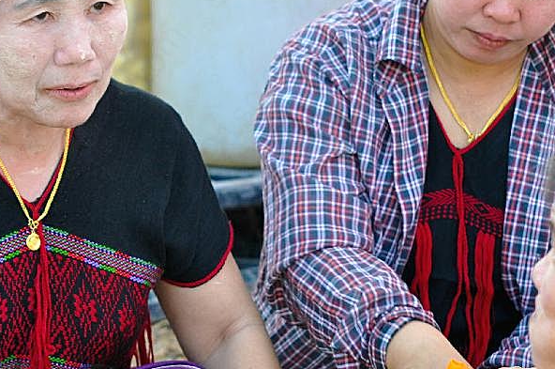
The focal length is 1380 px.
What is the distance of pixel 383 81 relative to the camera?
9.71ft

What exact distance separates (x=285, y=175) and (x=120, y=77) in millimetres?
1411

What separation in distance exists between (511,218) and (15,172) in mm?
1037

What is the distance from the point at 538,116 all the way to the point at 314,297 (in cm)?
62

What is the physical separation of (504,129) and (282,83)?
47 cm

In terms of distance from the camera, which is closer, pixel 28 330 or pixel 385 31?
pixel 28 330

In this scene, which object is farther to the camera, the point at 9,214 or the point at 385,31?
the point at 385,31

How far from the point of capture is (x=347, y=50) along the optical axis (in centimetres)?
298

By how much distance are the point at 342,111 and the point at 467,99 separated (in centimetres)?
27

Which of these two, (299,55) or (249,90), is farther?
(249,90)

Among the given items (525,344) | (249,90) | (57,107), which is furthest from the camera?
(249,90)

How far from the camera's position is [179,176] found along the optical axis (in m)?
2.66

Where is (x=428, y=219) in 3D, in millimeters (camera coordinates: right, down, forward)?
(314, 73, 2914)

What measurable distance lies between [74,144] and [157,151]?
0.17 m

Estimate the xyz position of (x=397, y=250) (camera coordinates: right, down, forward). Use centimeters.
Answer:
(25, 14, 292)

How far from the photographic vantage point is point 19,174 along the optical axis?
98.1 inches

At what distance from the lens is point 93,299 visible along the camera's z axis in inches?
99.8

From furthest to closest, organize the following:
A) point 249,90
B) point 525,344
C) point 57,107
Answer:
point 249,90 → point 525,344 → point 57,107

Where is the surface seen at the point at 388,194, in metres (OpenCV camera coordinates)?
(0.23, 0.02, 2.92)

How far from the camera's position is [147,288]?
8.67 ft

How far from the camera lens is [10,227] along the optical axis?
2456mm

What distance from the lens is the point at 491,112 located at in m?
2.97

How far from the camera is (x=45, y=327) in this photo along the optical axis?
2479 millimetres
